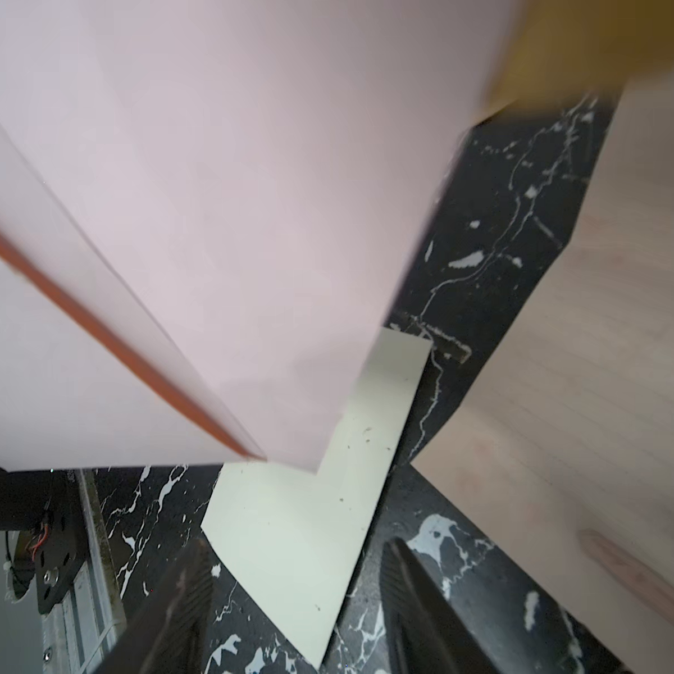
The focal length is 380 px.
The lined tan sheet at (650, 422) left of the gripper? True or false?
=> False
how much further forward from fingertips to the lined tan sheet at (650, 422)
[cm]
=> About 3 cm.
